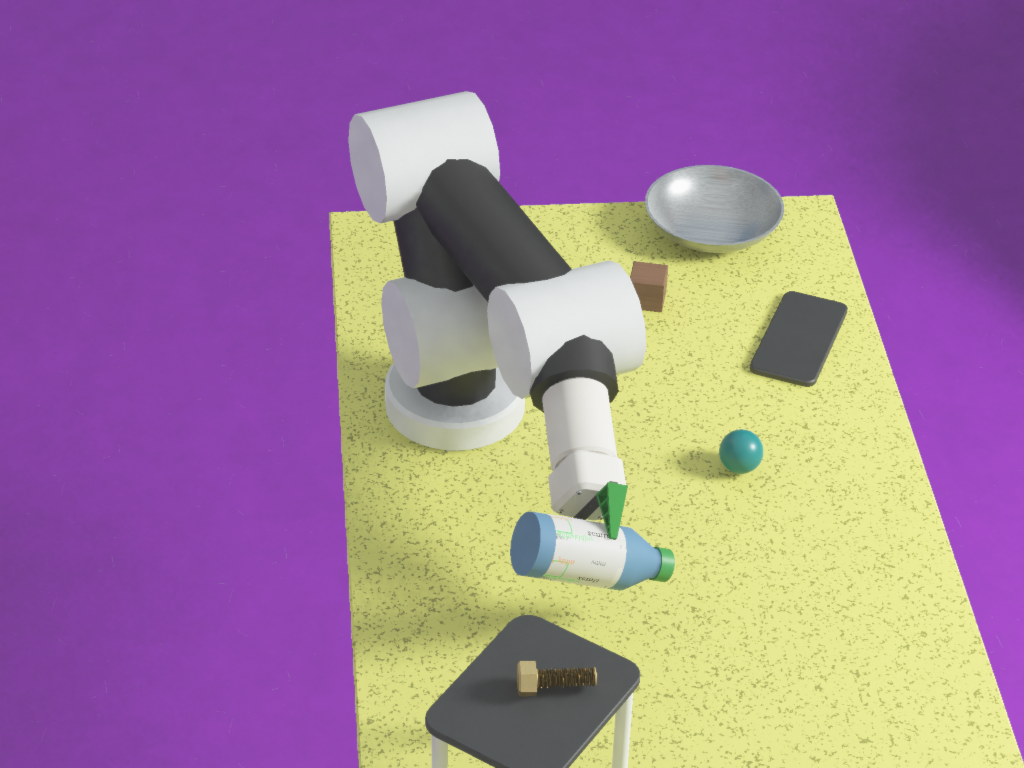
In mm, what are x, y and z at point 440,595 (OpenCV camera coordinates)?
(-65, 191, 2183)

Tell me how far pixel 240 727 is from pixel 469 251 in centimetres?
112.7

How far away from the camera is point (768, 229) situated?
102.43 inches

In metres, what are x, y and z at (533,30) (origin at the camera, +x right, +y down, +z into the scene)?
(0.040, -0.661, 4.515)

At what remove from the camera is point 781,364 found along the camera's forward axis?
8.001ft

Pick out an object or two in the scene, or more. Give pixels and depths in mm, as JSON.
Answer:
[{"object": "bottle", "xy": [585, 553], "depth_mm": 2061}, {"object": "phone", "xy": [799, 338], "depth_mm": 2472}]

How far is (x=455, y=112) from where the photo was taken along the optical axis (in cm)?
226.1

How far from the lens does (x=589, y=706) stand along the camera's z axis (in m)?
1.90

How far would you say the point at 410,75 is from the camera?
4.38 meters

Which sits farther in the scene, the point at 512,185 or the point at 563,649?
the point at 512,185

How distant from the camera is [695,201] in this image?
2.66 metres

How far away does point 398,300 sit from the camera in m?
2.28

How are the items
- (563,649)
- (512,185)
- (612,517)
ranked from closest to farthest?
(563,649)
(612,517)
(512,185)

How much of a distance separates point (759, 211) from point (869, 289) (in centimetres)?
131.2

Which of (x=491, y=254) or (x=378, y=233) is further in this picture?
(x=378, y=233)

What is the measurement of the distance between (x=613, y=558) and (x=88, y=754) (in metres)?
1.25

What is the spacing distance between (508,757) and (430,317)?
1.756ft

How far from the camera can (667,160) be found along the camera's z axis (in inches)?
164.90
